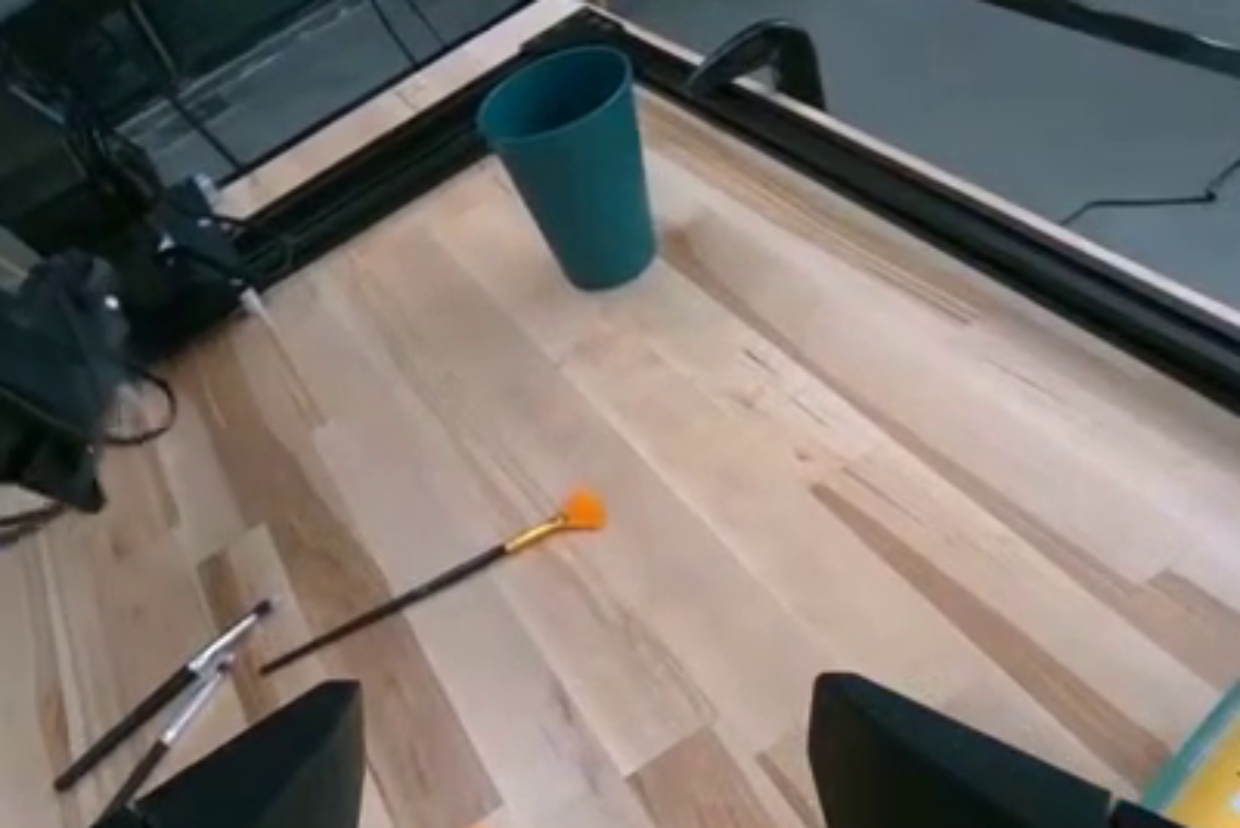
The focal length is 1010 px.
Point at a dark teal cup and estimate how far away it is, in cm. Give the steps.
Pixel: (584, 125)
Edge pixels: (537, 60), (641, 268)
Apparent size = √((641 − 537)² + (268 − 60)²) = 233 px
Real size ≈ 12.3 cm
Distance from the camera = focal length × real size / apparent size = 1010 × 12.3 / 233 = 53.3 cm
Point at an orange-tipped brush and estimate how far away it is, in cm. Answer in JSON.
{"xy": [584, 513], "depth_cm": 46.9}
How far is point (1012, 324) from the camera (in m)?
0.452
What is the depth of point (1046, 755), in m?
0.332
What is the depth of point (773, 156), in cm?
59.0
